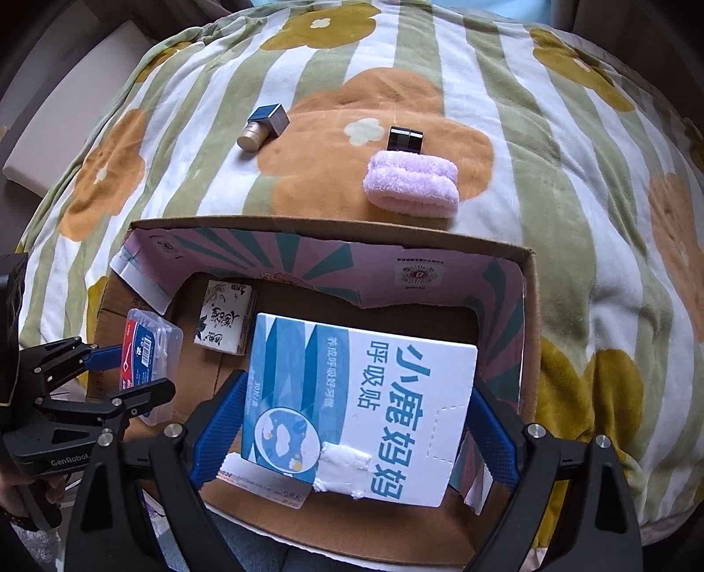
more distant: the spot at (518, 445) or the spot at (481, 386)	the spot at (481, 386)
